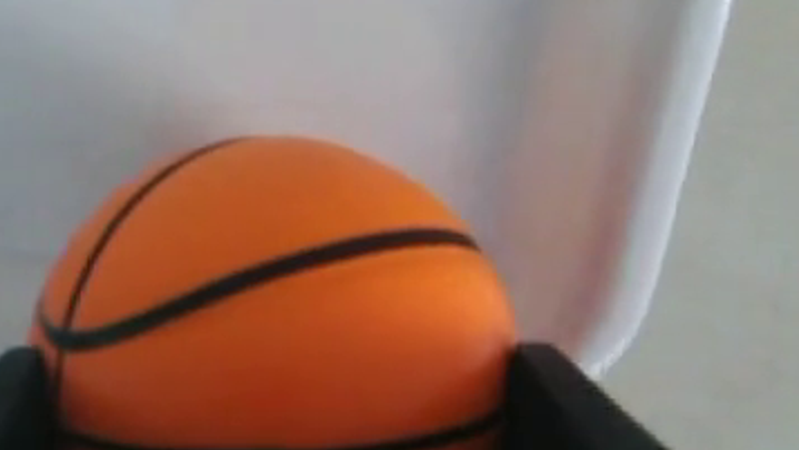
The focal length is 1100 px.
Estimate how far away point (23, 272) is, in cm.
17.2
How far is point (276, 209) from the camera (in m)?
0.107
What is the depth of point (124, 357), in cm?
10.4
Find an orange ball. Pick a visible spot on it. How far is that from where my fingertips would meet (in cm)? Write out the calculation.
Where the fingertips would meet: at (274, 430), depth: about 12.0 cm
Orange ball: at (274, 334), depth: about 10.1 cm
Ahead = object depth - fingertip depth = 10.1 - 12.0 = -1.9 cm
Right of the fingertips: about 0.0 cm
Down from the fingertips: about -1.4 cm
Total distance = sqrt(ahead^2 + right^2 + down^2) = sqrt((-1.9)^2 + 0.0^2 + (-1.4)^2) = 2.4 cm
